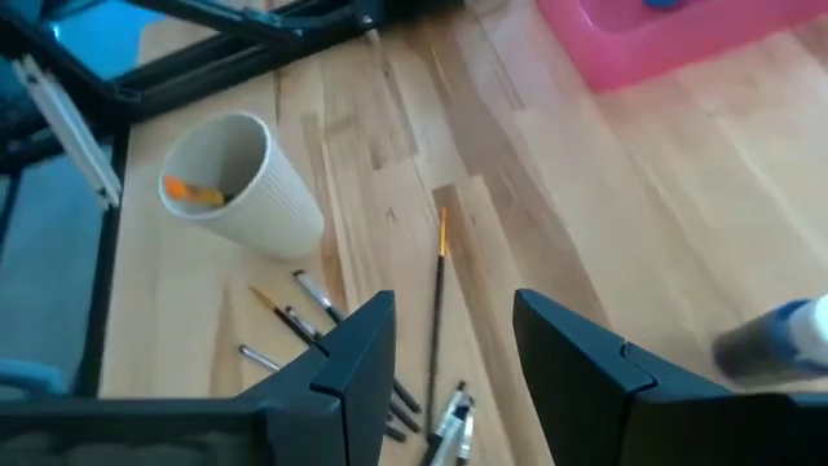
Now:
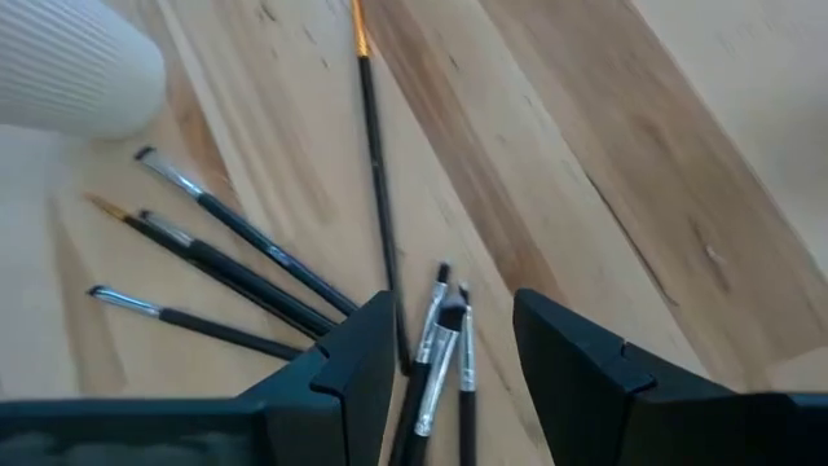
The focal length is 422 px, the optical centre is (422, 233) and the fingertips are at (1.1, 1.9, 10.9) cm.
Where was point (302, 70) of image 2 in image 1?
[404, 252]
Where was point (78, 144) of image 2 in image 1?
[253, 256]
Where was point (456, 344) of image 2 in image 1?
[460, 428]
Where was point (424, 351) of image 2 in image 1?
[440, 429]
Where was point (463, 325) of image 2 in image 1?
[466, 418]
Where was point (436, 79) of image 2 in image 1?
[477, 277]
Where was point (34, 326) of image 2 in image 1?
[188, 361]
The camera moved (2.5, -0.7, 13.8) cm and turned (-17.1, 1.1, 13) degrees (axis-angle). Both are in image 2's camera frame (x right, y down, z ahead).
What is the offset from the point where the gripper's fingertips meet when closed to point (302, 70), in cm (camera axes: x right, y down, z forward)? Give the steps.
In image 1: (404, 252)
Lens distortion: small
Without the rotation = (404, 252) rotated by (17.1, -1.1, -13) degrees = (385, 129)
Shift in x = 385 - 302 = 83 px
Pixels from centre = 385 - 422 = -37 px
Depth = (focal length * move right - pixels from centre * move ahead) / shift = (422 * 2.5 - (-37) * 13.8) / 83 = (1055 - (-510.6)) / 83 = 1565.6 / 83 = 18.9 cm
Right of the camera = (x - centre x) * depth / focal length = (302 - 422) * 18.9 / 422 = -5.4 cm
Down from the camera = (y - centre y) * depth / focal length = (70 - 233) * 18.9 / 422 = -7.3 cm
Offset = (right, down, depth) - fingertips = (-5.4, -7.3, 18.9) - (1.1, 1.9, 10.9) = (-6.5, -9.2, 8.0) cm
If I closed now, would that point be between the fingertips? no
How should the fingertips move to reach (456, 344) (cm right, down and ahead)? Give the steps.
In image 1: (460, 428)
Lens distortion: small
Without the rotation = (460, 428) rotated by (17.1, -1.1, -13) degrees = (475, 280)
Shift in y = 280 - 344 = -64 px
Pixels from centre = 280 - 233 = 47 px
Depth = (focal length * move down - pixels from centre * move ahead) / shift = (422 * (-0.7) - 47 * 13.8) / (-64) = (-295.4 - 648.6) / (-64) = -944 / (-64) = 14.8 cm
Right of the camera = (x - centre x) * depth / focal length = (456 - 422) * 14.8 / 422 = 1.2 cm
Down from the camera = (y - centre y) * depth / focal length = (344 - 233) * 14.8 / 422 = 3.9 cm
Offset = (right, down, depth) - fingertips = (1.2, 3.9, 14.8) - (1.1, 1.9, 10.9) = (0.1, 2.0, 3.9) cm
If I closed now, would that point be between the fingertips? no
